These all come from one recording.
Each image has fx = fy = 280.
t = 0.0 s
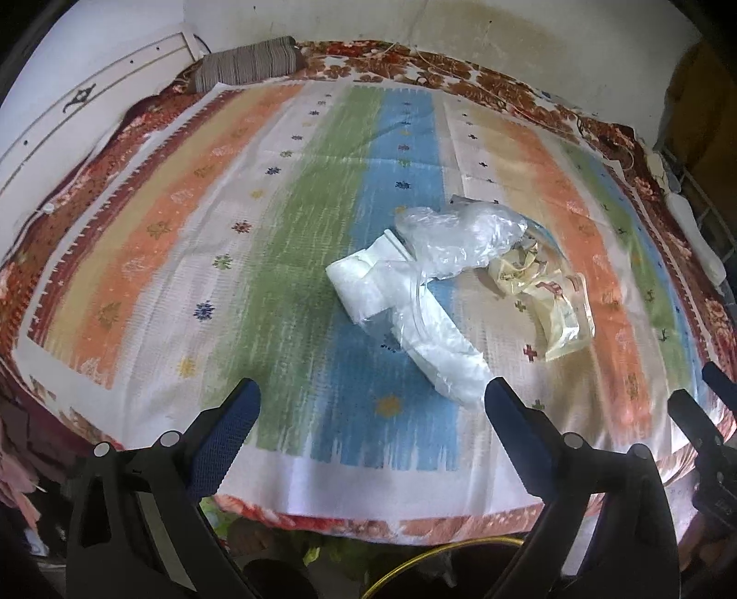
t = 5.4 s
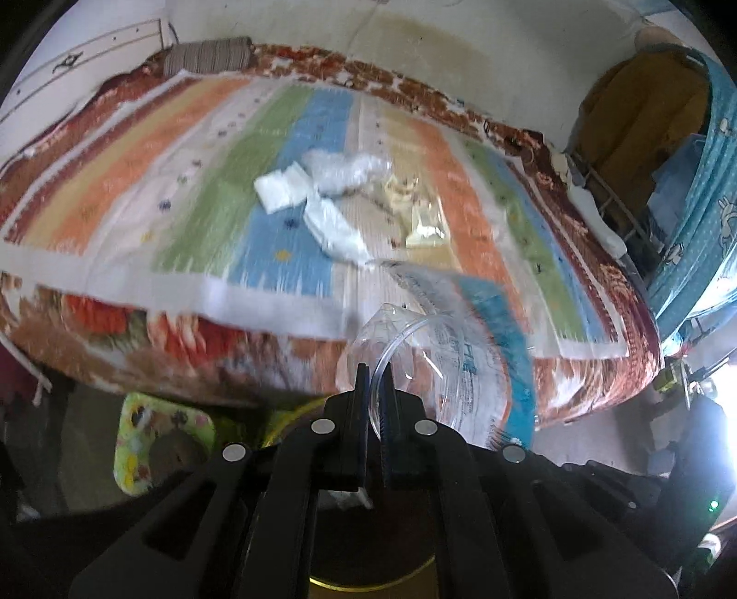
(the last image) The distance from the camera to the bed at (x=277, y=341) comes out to 272 mm.
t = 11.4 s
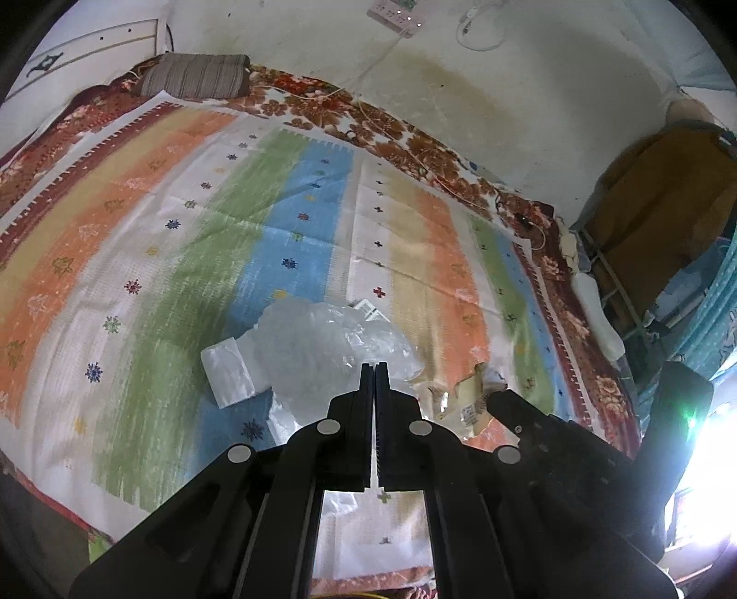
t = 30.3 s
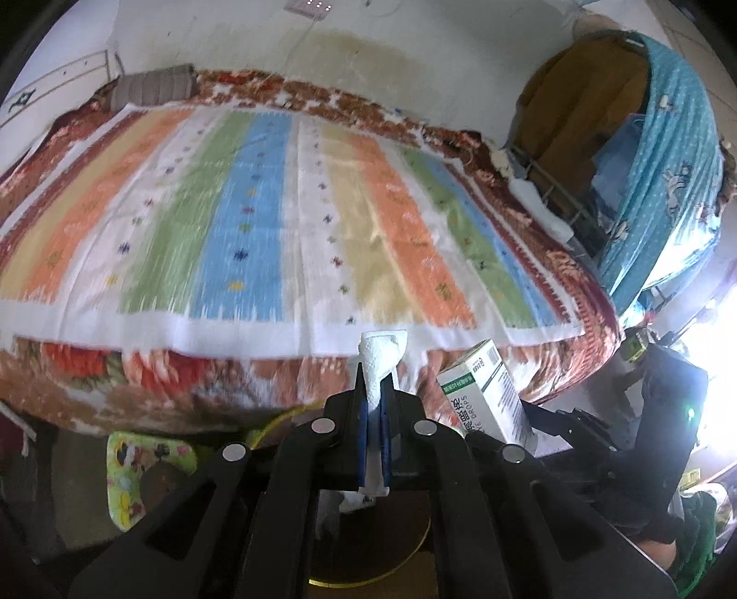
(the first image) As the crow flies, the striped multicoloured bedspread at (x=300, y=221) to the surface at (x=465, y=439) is 290 mm.
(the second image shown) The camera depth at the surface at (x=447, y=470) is 61 mm.
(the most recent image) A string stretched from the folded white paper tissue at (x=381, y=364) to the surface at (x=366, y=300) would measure 282 mm.
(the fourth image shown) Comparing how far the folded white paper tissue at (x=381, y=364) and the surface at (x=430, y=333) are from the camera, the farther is the surface at (x=430, y=333).
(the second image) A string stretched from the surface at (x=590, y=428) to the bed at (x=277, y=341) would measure 1647 mm.
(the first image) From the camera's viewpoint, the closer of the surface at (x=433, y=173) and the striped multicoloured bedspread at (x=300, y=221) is the striped multicoloured bedspread at (x=300, y=221).
